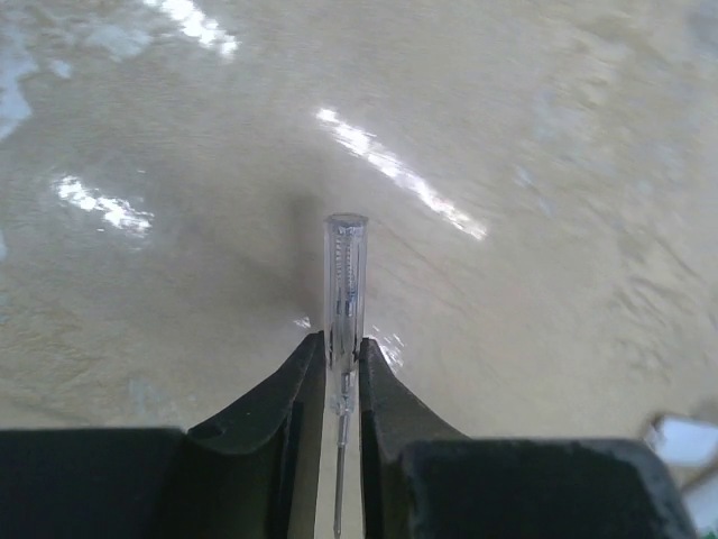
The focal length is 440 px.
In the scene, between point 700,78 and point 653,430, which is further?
point 653,430

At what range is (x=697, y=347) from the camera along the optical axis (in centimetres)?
23.1

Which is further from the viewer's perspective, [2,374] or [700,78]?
[700,78]

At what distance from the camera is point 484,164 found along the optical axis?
6.57 inches

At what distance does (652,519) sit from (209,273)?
0.479 feet

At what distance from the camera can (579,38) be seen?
0.160 metres

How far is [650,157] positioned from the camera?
0.185 metres

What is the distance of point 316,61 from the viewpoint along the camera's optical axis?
0.461ft

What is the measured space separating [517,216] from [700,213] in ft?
0.322

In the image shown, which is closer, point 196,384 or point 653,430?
point 196,384

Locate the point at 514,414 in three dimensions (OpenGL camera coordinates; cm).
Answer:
(7.2, -6.9, -21.3)

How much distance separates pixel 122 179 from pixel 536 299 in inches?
6.61

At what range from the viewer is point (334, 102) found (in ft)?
0.479

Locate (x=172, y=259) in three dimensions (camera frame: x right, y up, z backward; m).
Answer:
(-0.066, 0.005, -0.149)

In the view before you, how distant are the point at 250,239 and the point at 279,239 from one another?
0.010m

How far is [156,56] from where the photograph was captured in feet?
0.424

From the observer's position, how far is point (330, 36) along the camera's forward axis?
5.48 inches
